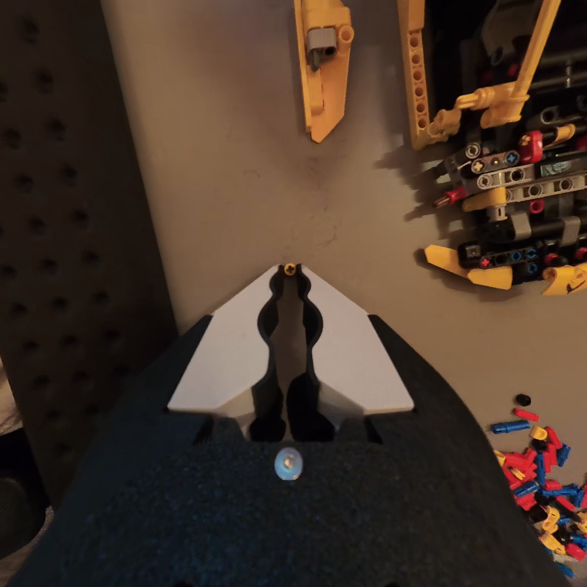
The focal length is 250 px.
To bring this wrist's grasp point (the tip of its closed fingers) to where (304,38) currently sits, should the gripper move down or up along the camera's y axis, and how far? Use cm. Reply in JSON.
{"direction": "up", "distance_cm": 11.9}

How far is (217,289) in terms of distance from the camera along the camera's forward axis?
6.11 inches

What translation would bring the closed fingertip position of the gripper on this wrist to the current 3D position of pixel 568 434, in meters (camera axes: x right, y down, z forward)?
(0.191, 0.112, 0.018)

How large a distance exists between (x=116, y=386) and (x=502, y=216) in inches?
8.98

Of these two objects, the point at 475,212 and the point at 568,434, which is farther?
the point at 568,434

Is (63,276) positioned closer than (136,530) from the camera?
No

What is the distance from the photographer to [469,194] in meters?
0.131

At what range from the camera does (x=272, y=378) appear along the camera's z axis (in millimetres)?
75

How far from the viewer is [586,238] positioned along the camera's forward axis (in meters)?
0.127

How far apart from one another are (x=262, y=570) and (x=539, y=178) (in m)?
0.178

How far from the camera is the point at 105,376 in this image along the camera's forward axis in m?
0.141

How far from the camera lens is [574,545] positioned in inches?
6.92

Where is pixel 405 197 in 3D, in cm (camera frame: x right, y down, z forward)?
(6.8, -5.8, 14.9)

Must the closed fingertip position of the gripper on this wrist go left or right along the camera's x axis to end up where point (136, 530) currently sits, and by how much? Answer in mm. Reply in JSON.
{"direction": "left", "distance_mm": 26}

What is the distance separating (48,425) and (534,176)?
29.6 cm

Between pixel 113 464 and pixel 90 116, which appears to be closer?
pixel 113 464

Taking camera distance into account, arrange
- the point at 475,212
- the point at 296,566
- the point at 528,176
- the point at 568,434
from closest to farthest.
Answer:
the point at 296,566 < the point at 528,176 < the point at 475,212 < the point at 568,434

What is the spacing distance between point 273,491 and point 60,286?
0.156 meters

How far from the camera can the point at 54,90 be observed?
120 millimetres

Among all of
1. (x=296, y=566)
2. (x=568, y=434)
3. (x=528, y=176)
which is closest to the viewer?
(x=296, y=566)

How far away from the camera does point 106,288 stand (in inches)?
5.31

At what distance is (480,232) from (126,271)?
0.671 feet

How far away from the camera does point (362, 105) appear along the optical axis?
5.57 inches

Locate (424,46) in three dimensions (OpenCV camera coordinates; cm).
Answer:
(7.3, -13.8, 13.7)

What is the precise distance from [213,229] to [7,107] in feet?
0.359

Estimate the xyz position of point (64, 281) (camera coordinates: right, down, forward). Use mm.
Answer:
(-124, -6, 133)

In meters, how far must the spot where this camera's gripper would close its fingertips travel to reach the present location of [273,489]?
0.118
